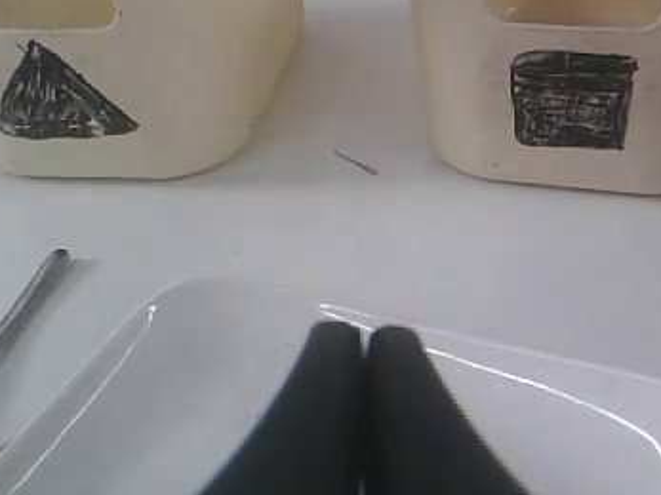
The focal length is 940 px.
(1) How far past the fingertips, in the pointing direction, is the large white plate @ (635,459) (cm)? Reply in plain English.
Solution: The remaining forward travel before the fingers are even with the large white plate is 14.9 cm.
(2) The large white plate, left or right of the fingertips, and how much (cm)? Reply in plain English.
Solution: Measured sideways from the fingers, the position of the large white plate is 9.0 cm right.
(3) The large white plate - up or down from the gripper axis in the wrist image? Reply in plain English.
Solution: In the camera picture, the jaws need to travel toward the large white plate by going down.
